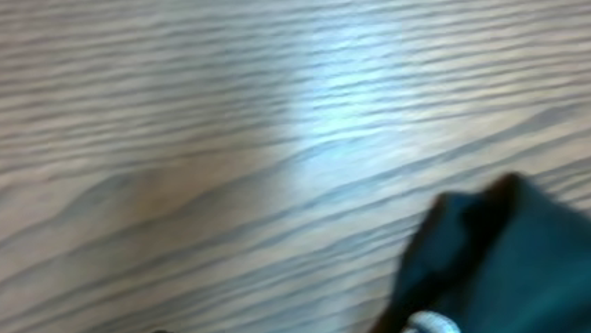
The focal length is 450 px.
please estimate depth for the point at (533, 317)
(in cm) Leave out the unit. 17.2
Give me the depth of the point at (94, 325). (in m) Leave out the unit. 0.179
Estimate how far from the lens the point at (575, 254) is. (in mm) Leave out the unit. 175
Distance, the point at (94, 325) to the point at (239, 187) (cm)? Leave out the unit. 8.1
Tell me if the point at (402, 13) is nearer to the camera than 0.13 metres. Nope.
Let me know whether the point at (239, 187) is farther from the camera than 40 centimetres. Nope.
